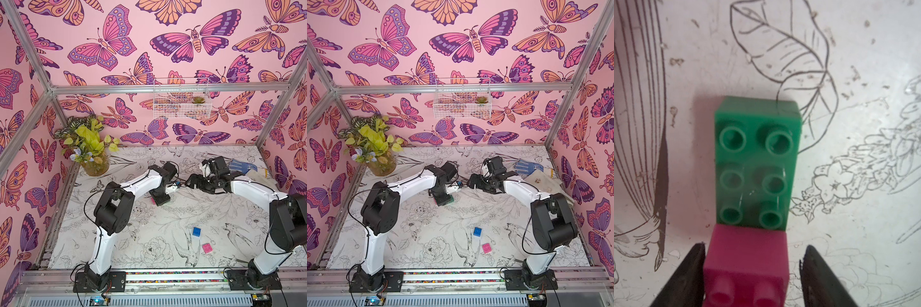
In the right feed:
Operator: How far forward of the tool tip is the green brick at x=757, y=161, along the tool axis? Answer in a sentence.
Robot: The green brick at x=757, y=161 lies ahead of the gripper tips, along the gripper axis, by 0.3 in.
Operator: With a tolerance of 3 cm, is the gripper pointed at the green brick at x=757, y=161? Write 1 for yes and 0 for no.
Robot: 0
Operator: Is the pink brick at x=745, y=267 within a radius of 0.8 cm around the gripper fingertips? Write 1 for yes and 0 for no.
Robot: 0
